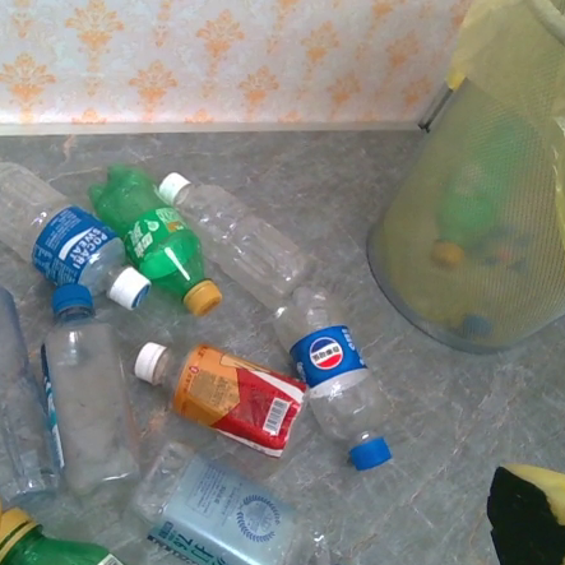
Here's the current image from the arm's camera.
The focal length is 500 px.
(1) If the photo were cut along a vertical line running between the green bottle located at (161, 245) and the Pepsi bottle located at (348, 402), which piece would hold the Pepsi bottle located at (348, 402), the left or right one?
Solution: right
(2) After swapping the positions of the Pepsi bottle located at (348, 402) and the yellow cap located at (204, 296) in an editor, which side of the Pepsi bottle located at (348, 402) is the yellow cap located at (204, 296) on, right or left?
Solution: right
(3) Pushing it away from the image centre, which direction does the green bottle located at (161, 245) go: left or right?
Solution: left
